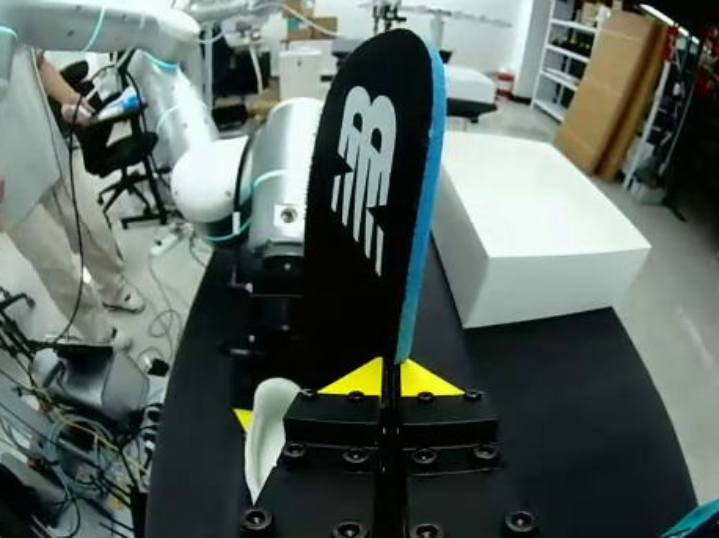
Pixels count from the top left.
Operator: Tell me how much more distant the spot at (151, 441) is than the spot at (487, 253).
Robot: ~0.43 meters
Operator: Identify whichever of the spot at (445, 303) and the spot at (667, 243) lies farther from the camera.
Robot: the spot at (667, 243)
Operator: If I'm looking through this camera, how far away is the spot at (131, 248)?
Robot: ~1.66 meters
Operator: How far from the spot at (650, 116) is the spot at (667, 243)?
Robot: ~1.20 meters
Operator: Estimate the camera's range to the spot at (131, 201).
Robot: ~2.02 meters
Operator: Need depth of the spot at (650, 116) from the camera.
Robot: ~1.89 meters
